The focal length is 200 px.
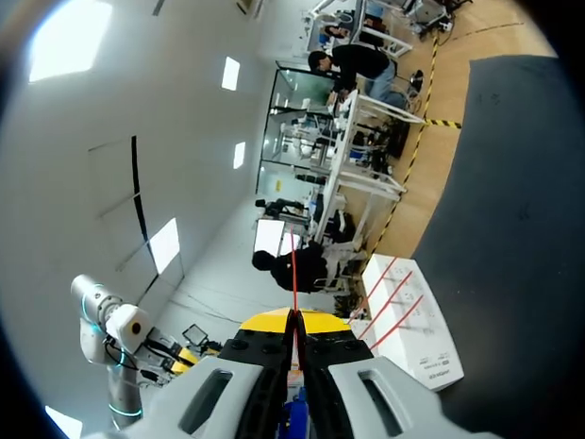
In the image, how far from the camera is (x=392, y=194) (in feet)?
5.999

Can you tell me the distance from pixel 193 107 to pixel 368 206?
104.63 inches

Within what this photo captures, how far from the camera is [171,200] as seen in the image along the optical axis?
7.565ft

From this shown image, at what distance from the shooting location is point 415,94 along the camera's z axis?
155.0 centimetres

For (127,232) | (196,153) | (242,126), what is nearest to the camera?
(127,232)

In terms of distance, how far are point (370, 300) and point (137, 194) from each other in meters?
2.185

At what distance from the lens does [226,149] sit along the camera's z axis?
3.709m

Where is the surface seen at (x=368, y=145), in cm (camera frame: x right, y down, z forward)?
(110.0, -107.7, 261.5)

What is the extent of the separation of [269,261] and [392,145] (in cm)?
187.6

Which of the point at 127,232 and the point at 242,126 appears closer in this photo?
the point at 127,232

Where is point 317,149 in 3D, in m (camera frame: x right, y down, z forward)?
(0.439, -1.237, 3.361)

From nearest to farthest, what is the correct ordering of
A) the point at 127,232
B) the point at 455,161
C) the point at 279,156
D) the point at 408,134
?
the point at 455,161 < the point at 127,232 < the point at 408,134 < the point at 279,156

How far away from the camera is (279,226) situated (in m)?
2.583

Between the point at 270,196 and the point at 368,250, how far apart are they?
4.449 meters

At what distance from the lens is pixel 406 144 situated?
179.1 centimetres

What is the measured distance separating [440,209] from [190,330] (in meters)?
2.094

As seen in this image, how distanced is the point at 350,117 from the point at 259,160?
478.9cm

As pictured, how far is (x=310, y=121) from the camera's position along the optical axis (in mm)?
2768

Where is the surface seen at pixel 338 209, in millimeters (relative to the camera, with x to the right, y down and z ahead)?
(916, -210, 3924)

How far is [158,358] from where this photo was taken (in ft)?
0.708

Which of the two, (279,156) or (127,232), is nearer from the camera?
(127,232)

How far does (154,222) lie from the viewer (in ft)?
6.595

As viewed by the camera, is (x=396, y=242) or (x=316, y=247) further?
(x=316, y=247)
